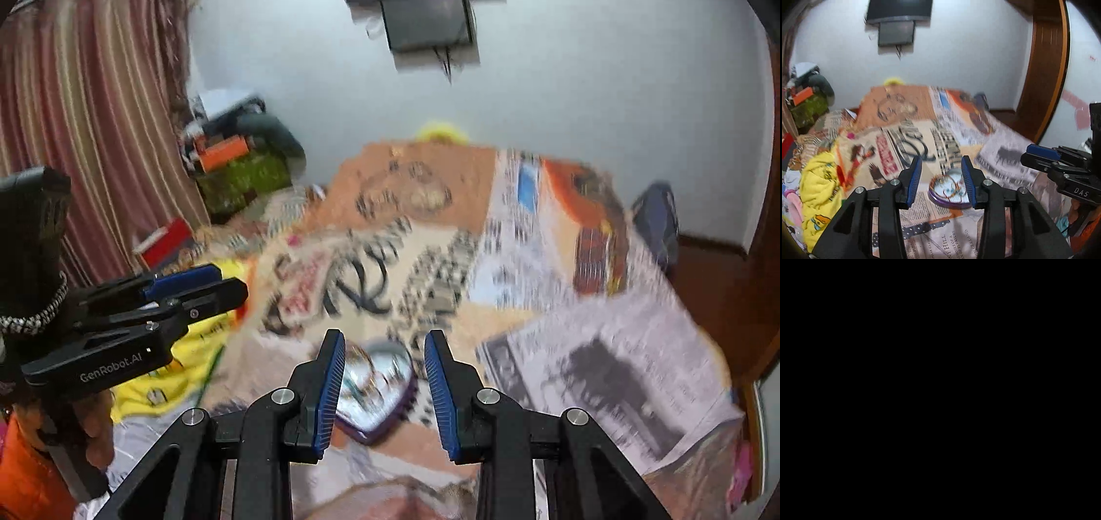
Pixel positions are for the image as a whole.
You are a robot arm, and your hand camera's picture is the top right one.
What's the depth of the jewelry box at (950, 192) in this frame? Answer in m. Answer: 0.237
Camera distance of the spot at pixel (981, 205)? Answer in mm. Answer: 65
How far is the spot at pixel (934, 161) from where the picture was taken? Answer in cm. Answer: 32.9
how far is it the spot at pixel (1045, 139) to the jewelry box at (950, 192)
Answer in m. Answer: 1.315
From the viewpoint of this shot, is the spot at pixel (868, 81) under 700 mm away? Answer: no
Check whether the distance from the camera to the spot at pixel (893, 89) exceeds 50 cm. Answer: yes
